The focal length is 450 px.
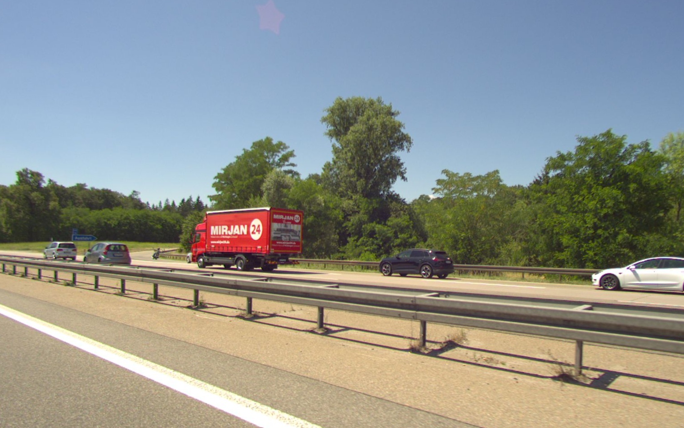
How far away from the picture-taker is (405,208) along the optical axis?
78770mm

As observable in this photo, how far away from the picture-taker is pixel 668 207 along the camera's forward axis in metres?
24.3

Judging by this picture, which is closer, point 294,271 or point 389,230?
point 294,271

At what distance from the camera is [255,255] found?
92.4 feet

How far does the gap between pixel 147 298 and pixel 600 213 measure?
23759mm

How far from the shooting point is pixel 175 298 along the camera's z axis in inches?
484

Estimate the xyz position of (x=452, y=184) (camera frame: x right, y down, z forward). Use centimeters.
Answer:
(836, -217, 3381)

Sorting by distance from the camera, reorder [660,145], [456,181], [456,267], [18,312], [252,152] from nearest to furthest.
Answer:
[18,312] → [456,267] → [660,145] → [456,181] → [252,152]

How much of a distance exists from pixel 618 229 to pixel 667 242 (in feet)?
7.89

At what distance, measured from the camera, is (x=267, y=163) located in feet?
228

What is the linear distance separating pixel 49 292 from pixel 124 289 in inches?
78.6

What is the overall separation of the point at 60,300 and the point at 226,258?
17868 mm

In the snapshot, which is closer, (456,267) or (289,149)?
(456,267)

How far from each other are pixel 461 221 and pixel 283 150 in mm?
42101

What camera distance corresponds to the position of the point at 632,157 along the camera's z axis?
2530cm

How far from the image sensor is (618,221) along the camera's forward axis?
2453 cm

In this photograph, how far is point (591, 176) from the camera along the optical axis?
85.6ft

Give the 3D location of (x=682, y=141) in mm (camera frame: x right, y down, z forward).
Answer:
(19221, -3985, 24557)

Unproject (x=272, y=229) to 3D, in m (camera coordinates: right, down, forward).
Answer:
(-3.94, 0.85, 25.75)

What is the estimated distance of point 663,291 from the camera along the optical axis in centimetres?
1654

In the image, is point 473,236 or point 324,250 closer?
point 324,250

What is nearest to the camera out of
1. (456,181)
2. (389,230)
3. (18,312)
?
(18,312)

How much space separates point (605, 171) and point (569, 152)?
259 cm
